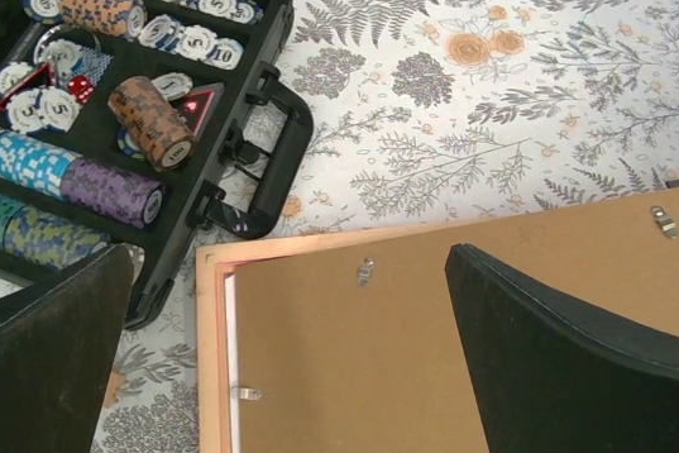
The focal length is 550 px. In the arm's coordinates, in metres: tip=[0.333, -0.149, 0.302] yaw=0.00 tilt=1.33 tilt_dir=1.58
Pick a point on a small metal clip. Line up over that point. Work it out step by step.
Small metal clip: pixel (664, 219)
Going straight down, the gripper lands at: (301, 370)
Offset right in the picture ~ 0.237 m
Offset up in the picture ~ 0.084 m
Picture right, in the arm's axes = (cos(yaw), sin(yaw)) = (cos(0.00), sin(0.00)) = (1.000, 0.000)
Picture up, in the arm's axes = (-sin(yaw), cos(yaw)) = (0.000, 1.000)
Move = offset right * picture right + offset up * picture up = 0.237 * (1.000, 0.000) + 0.084 * (0.000, 1.000) = (0.237, 0.084) m
Goal = tip + move = (0.333, -0.149) + (0.237, 0.084) = (0.570, -0.065) m
Length of the move = sqrt(0.237**2 + 0.084**2) = 0.251 m
Lined up before the move (within 0.02 m)? 0.251 >= 0.02, so no
